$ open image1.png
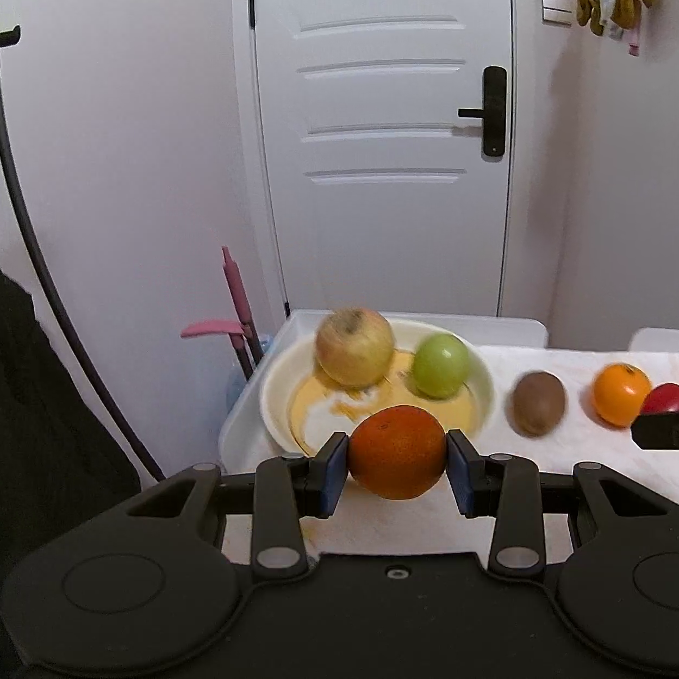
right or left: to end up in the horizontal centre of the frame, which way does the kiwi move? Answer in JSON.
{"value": "left"}
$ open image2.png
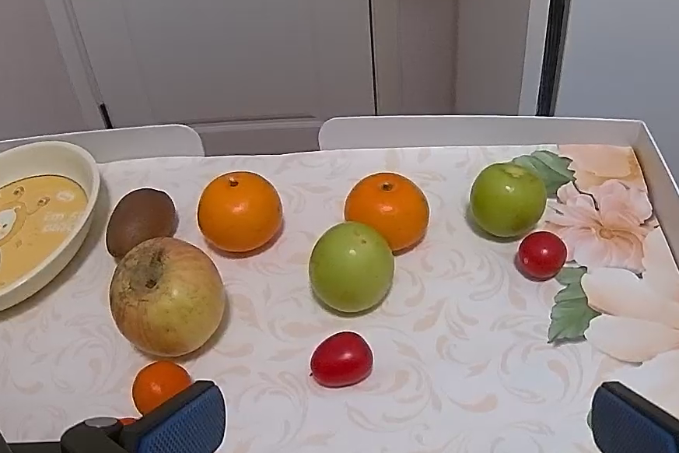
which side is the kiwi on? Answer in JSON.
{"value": "left"}
